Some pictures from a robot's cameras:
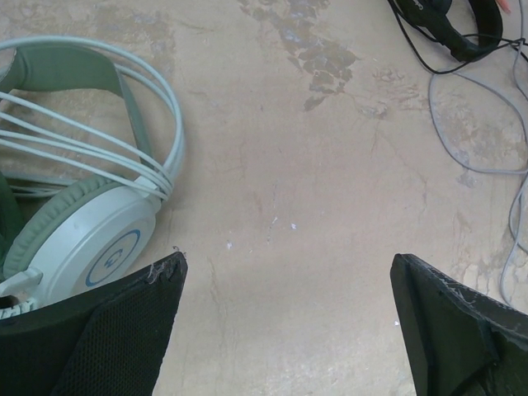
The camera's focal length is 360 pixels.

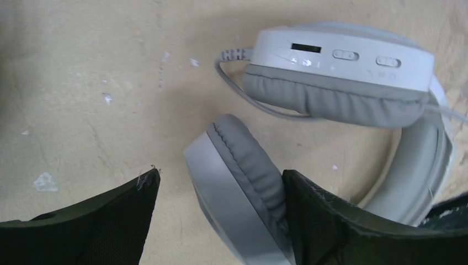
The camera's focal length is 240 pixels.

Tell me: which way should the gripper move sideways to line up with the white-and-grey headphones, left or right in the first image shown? Left.
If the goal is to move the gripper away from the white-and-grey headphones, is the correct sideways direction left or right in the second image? Left.
